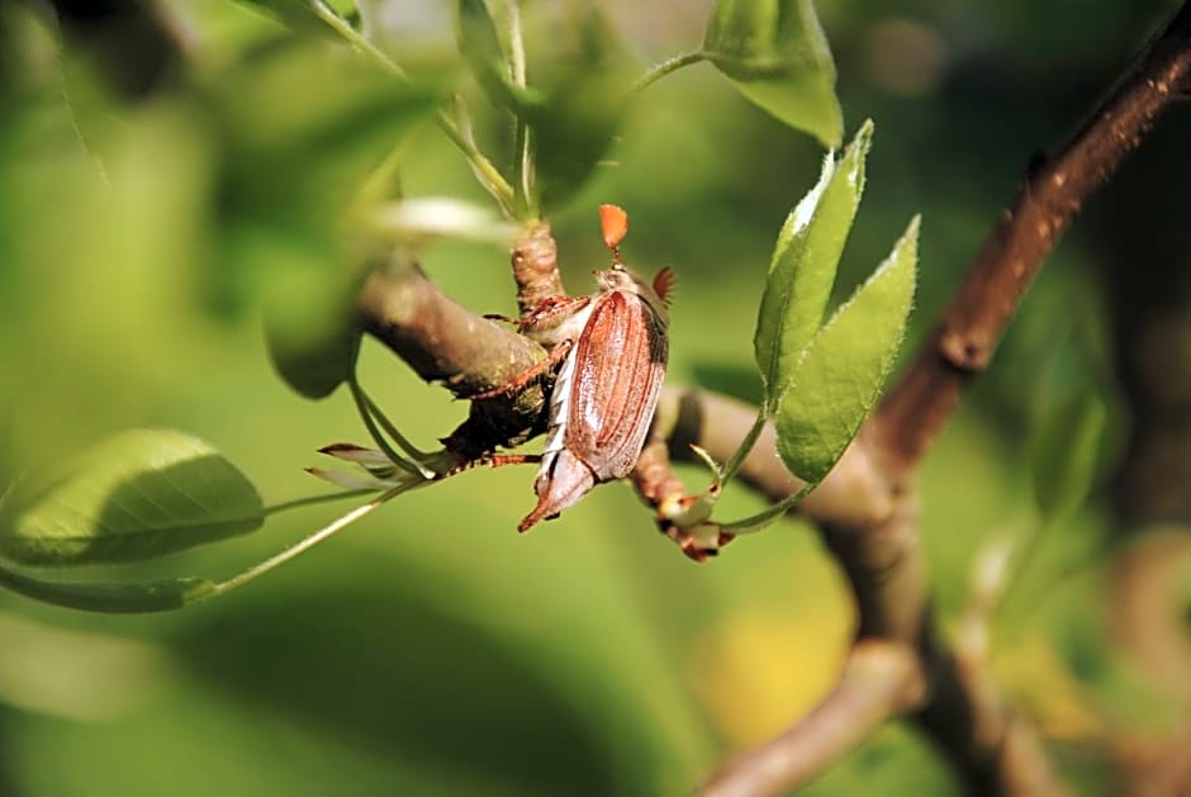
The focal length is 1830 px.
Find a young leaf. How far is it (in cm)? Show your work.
Position in the image: (806, 266)
Endpoints: (765, 403), (867, 122)
Apparent size = √((867 − 765)² + (403 − 122)²) = 299 px
Actual size ≈ 2.9 cm
Depth = focal length × actual size / apparent size = 1830 × 2.9 / 299 = 17.7 cm
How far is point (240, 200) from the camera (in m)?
0.124
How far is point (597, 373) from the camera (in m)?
0.185
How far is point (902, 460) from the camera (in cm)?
25.1
